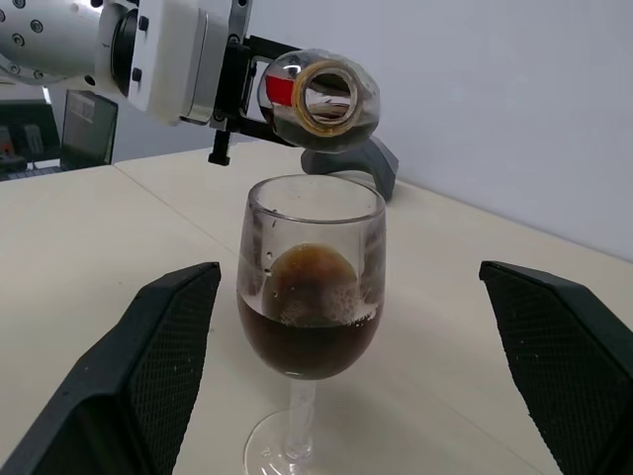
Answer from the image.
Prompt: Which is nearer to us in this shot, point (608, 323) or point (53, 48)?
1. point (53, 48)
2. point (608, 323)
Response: 2

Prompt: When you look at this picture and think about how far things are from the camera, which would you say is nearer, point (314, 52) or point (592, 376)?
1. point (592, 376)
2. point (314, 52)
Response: 1

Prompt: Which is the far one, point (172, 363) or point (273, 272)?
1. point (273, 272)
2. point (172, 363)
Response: 1

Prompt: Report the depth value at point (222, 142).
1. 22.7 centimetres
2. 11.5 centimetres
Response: 1

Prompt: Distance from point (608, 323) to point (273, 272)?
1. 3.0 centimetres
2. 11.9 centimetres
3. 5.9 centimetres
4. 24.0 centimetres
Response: 2

